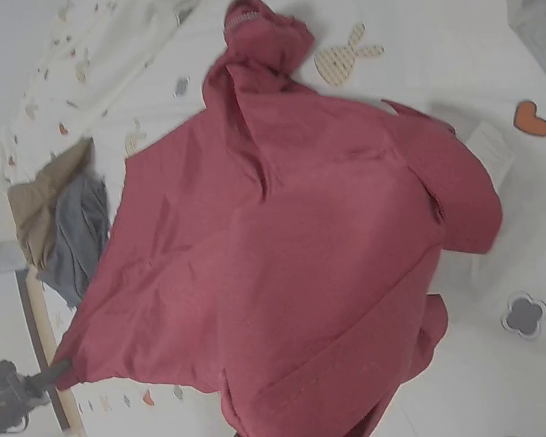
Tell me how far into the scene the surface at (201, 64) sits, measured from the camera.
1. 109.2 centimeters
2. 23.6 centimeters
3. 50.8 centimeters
3.
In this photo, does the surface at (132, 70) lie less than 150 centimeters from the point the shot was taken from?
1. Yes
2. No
1.
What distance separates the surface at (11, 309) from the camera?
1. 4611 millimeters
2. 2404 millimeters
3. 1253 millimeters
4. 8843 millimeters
2.
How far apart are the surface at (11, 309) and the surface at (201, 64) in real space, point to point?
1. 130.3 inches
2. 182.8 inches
1.
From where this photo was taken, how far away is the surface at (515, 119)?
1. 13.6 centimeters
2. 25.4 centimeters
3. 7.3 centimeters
2.
